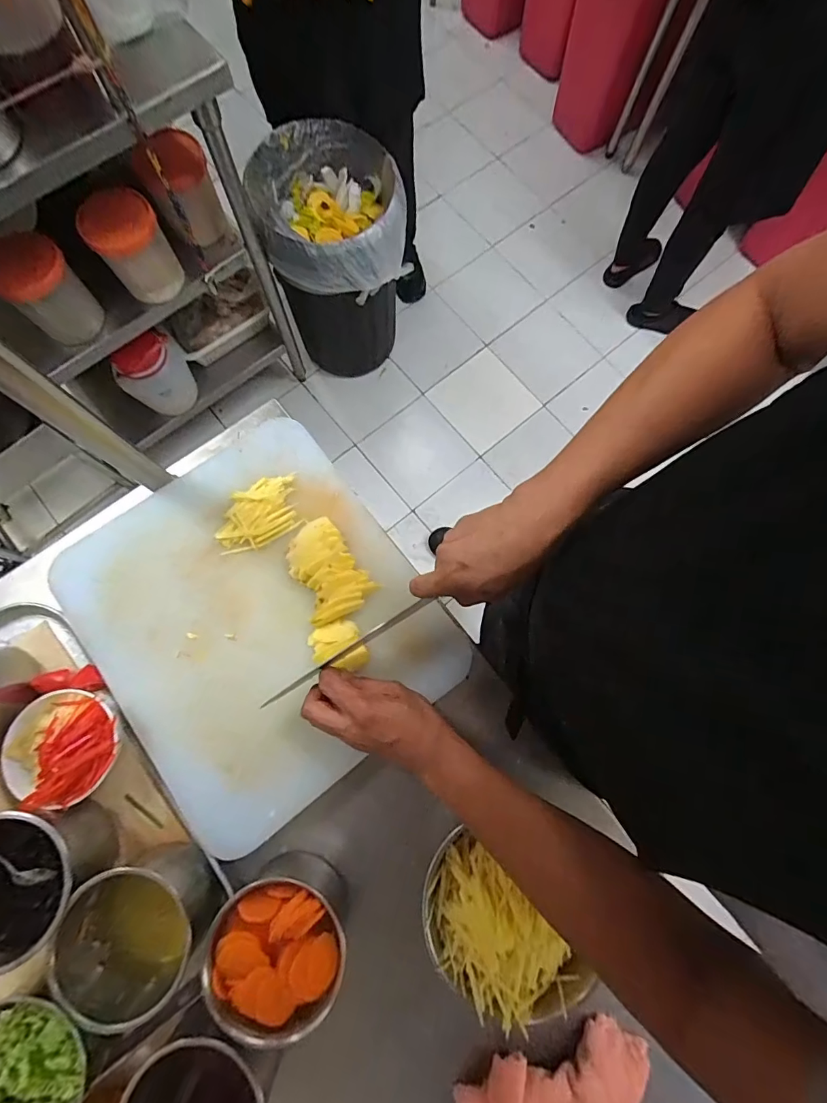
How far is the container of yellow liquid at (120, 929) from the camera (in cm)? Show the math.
Edges: (191, 845), (100, 1036)
Physical size ≈ 19.7 cm
Size in pixels = sqrt((191 - 100)^2 + (1036 - 845)^2) = 212 px
Focal length ≈ 450 px
Distance from the camera = focal length * physical size / size in pixels = 450 * 19.7 / 212 = 41.8 cm
